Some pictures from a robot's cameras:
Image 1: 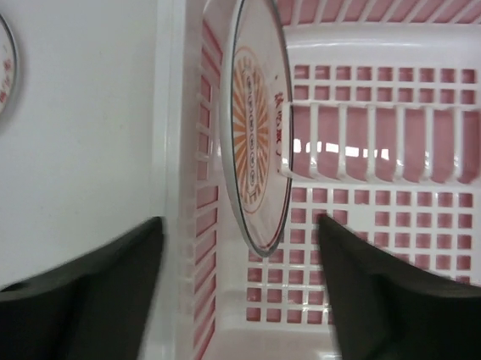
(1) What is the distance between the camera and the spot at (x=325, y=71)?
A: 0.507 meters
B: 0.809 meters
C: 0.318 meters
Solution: C
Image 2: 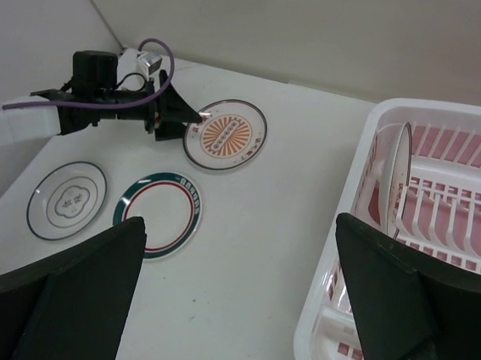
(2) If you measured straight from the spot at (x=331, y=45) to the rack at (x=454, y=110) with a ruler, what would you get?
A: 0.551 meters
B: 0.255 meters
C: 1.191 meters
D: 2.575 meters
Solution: B
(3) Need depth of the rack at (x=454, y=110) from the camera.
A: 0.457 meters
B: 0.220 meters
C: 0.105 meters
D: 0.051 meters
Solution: A
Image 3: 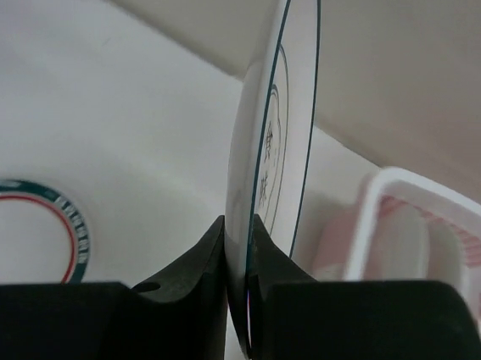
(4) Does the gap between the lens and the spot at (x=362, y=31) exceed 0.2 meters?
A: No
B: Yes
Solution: B
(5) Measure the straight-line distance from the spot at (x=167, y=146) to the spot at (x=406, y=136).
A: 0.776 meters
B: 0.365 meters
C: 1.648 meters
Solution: B
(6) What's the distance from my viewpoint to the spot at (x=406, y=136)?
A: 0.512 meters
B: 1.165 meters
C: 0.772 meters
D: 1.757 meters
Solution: A
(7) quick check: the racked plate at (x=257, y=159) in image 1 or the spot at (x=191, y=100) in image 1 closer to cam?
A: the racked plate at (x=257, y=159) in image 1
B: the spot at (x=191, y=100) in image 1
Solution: B
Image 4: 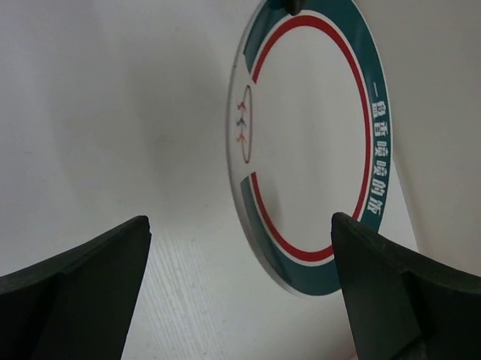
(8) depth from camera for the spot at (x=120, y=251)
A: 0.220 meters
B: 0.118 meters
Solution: B
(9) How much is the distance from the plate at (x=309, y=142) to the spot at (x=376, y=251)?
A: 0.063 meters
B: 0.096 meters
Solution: B
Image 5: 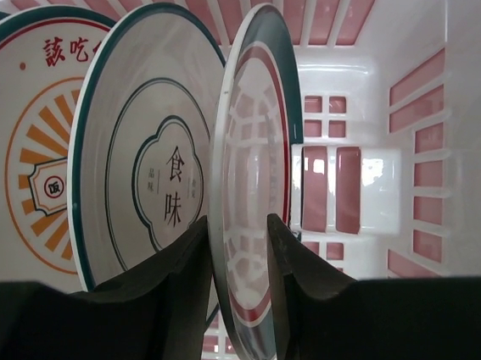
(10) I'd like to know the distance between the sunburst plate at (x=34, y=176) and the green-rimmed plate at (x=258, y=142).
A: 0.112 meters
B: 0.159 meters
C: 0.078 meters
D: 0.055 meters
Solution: A
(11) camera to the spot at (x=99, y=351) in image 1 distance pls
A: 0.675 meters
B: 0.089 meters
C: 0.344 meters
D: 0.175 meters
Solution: B
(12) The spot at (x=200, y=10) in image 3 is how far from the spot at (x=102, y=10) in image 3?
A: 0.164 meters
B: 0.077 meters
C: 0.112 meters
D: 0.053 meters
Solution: A
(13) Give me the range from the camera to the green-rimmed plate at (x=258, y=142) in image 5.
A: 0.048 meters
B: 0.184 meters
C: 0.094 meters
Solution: B
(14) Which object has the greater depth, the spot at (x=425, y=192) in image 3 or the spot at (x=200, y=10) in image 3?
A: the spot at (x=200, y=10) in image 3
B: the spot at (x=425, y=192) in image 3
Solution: A
